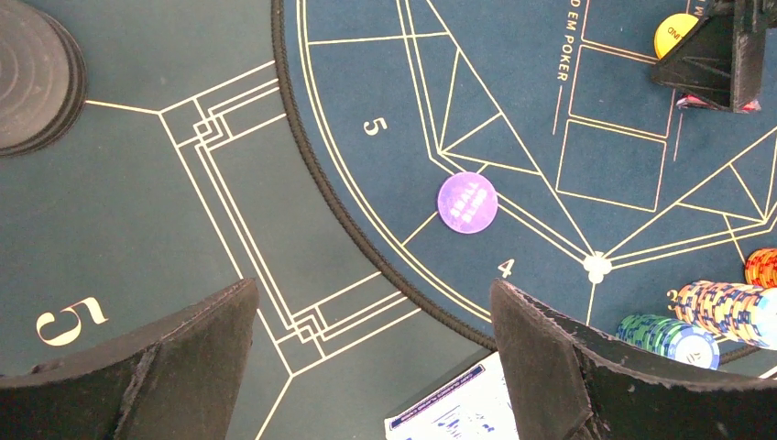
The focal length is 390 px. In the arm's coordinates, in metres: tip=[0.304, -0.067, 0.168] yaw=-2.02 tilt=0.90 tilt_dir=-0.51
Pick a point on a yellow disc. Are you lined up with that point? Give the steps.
Yellow disc: at (678, 23)
Spot straight below the gripper: (366, 267)
Error right in the image ≈ 0.256 m
Error up in the image ≈ 0.201 m
Image right, in the arm's axes = (cos(yaw), sin(yaw)) = (cos(-2.02), sin(-2.02)) = (-0.434, -0.901)
Image up, in the arm's axes = (-sin(yaw), cos(yaw)) = (0.901, -0.434)
Move = error right * image right + error up * image up = 0.256 * (-0.434, -0.901) + 0.201 * (0.901, -0.434) = (0.070, -0.318) m
New position = tip + move = (0.304, -0.067) + (0.070, -0.318) = (0.374, -0.385) m
Distance to move = sqrt(0.070^2 + (-0.318)^2) = 0.326 m
Lined up (within 0.02 m)? 0.326 >= 0.02, so no
